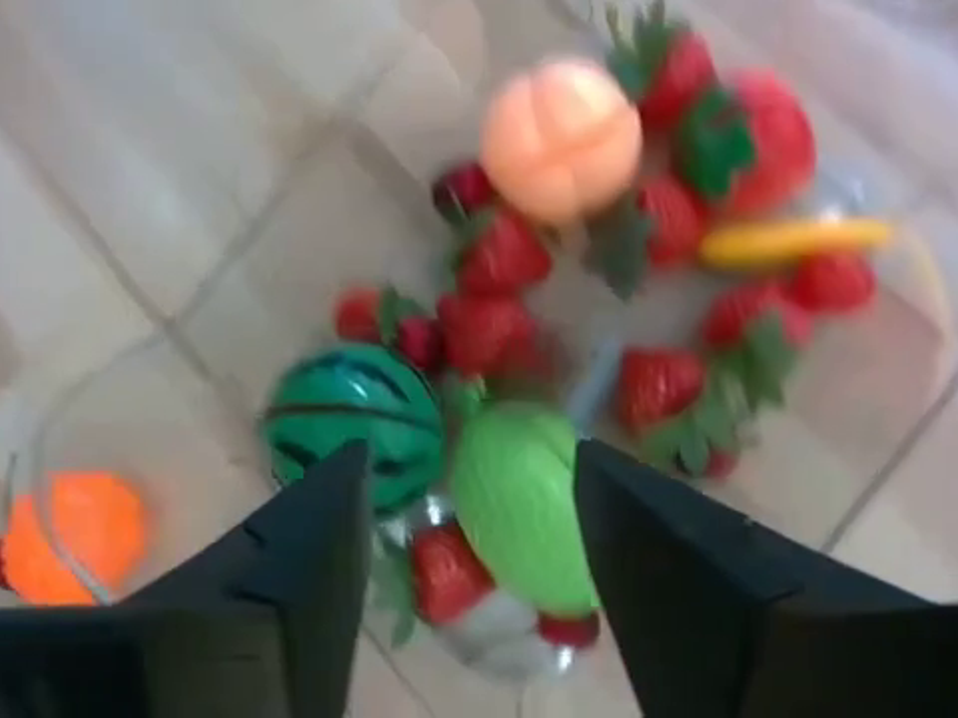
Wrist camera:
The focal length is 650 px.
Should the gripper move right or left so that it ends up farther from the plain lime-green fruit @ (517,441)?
left
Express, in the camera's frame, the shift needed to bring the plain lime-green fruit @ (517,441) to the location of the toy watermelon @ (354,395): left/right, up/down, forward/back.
5.1 centimetres to the left; 1.5 centimetres up; 0.9 centimetres back
